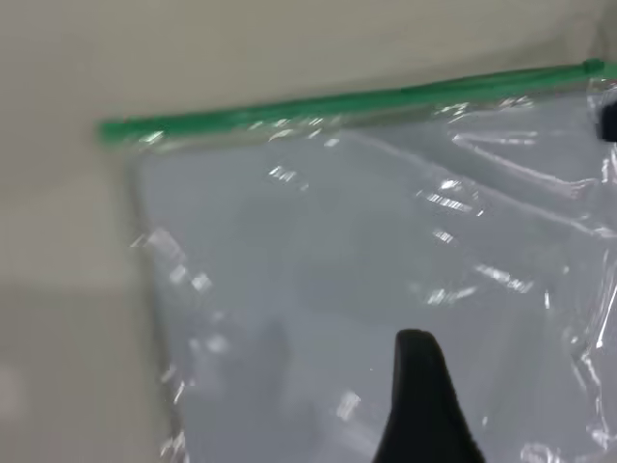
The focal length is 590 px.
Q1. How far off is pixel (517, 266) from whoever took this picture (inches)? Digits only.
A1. 13.0

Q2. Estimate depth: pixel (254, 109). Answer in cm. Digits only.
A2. 28.7

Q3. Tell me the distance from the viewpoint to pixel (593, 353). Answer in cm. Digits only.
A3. 33.8

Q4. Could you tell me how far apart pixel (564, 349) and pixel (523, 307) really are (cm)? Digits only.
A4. 3.4

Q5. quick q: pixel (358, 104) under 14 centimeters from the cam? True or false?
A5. false

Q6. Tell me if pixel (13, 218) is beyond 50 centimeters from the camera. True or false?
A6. false

